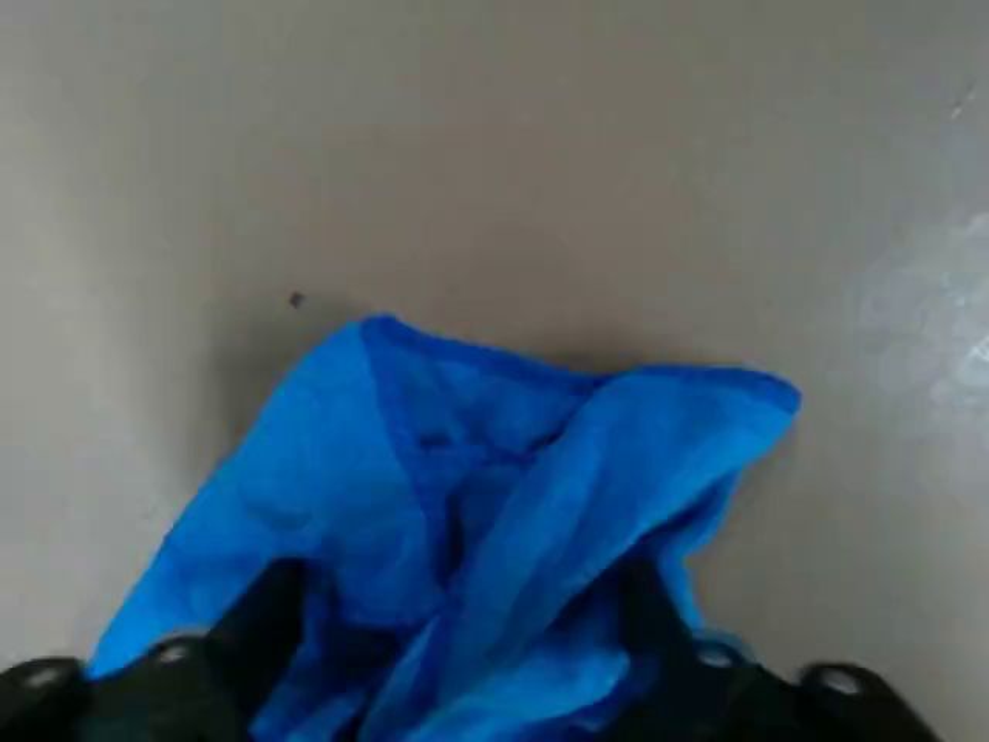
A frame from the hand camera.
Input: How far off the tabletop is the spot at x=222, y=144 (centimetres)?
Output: 0.0
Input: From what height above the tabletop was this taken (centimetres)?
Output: 15.1
